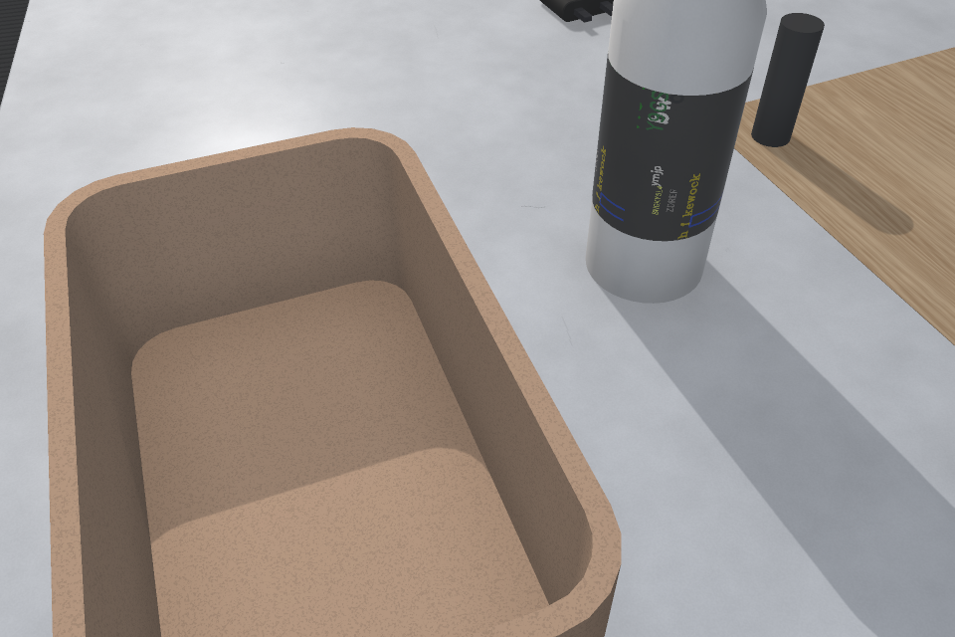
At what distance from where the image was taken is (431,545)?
0.322 m

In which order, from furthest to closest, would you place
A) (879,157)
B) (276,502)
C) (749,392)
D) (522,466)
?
(879,157), (749,392), (276,502), (522,466)

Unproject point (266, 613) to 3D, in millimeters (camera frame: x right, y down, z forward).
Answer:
(-76, 106, 304)

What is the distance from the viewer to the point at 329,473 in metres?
0.346

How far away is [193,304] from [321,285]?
0.199 ft

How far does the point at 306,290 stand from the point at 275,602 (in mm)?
160

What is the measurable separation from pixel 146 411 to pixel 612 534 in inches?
8.95

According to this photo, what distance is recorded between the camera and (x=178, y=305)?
39.5 cm

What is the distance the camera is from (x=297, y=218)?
38.5cm

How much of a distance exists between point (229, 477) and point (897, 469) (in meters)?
0.273

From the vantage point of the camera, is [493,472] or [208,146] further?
[208,146]

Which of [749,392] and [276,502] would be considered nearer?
[276,502]

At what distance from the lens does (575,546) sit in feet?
0.835

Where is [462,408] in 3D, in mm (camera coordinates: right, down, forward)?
(-7, 39, 365)

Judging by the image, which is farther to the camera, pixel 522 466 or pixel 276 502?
pixel 276 502

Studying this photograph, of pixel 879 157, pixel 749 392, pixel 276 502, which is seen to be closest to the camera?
pixel 276 502

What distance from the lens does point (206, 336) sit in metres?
0.399

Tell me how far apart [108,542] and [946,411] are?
336 mm

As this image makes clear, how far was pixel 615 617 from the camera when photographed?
30.5 centimetres

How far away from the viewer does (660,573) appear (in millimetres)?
317

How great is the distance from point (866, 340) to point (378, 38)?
38.9 cm

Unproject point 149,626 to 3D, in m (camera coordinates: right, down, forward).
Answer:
(-0.110, 0.103, 0.285)

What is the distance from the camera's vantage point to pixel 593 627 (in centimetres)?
22.5
